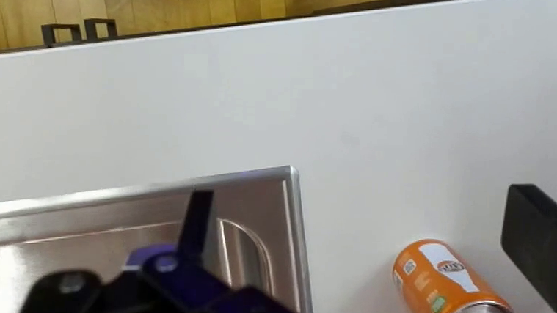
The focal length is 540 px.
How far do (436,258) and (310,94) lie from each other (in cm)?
15.3

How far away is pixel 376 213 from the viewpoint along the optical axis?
419mm

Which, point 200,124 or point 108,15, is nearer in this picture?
point 200,124

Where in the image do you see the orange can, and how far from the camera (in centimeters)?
[435, 279], 38.3 centimeters

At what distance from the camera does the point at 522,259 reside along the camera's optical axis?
153 millimetres

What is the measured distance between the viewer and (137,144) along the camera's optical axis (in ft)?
1.29

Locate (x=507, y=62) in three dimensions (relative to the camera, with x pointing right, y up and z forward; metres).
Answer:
(0.168, 0.069, 0.402)

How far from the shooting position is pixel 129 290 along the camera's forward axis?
11.3 centimetres

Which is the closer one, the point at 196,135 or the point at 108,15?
the point at 196,135

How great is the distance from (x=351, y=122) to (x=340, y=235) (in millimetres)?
90

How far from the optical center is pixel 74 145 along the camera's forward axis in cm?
38.8

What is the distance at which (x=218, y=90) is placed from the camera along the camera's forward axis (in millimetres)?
388

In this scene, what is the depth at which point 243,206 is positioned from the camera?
0.40 m

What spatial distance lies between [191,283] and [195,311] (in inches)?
0.53

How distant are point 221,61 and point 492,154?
0.708 ft

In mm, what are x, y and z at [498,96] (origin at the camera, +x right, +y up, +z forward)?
(163, 45, 407)

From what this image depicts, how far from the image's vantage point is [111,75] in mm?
380
